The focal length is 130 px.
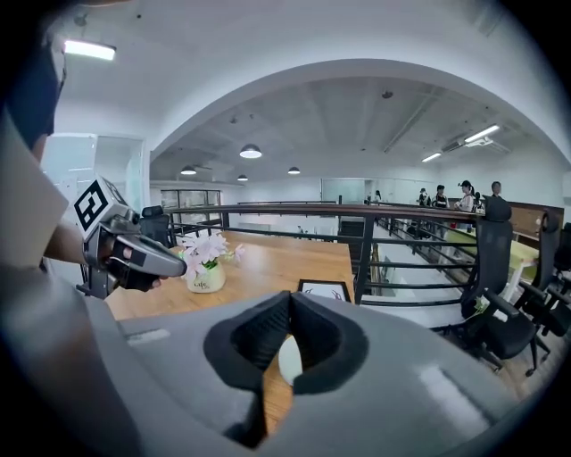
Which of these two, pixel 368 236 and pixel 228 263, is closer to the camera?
pixel 228 263

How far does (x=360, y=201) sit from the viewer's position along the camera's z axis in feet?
18.236

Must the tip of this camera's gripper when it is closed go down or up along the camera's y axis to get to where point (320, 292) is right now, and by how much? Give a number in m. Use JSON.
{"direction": "down", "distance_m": 0.147}

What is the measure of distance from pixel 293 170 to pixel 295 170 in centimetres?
7.5

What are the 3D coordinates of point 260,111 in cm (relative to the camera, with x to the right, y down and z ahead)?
(-68.4, -278.5, 269.7)

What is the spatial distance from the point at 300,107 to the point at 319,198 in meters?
3.769

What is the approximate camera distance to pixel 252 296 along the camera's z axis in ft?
1.203

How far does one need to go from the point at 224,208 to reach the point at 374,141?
5522 mm

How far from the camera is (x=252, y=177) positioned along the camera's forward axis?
6.196 meters

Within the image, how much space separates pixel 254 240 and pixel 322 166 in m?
5.417

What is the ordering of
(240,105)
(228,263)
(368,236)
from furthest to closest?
(240,105) > (368,236) > (228,263)

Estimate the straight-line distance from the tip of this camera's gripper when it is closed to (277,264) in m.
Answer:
0.474

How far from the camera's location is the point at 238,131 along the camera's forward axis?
3.391 meters

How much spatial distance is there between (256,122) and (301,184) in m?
3.243

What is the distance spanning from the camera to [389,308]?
871 mm

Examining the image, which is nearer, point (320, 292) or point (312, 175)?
point (320, 292)

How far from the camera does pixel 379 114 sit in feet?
8.636

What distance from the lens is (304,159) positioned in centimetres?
535.5

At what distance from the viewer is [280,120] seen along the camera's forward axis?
3253 mm

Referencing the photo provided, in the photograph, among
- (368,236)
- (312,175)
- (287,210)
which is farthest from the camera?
(312,175)

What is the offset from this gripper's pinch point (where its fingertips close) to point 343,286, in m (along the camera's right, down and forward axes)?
(0.183, 0.142, 0.289)

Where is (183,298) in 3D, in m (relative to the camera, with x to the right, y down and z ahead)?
(-0.320, 0.223, 0.320)

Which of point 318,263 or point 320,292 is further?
point 318,263

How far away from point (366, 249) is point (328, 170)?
5.270 meters

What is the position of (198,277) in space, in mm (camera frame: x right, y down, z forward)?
(-272, 156, 348)

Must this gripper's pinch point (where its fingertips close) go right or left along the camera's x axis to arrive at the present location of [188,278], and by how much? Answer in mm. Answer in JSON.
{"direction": "left", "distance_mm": 242}

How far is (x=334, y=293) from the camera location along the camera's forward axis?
1.198 ft
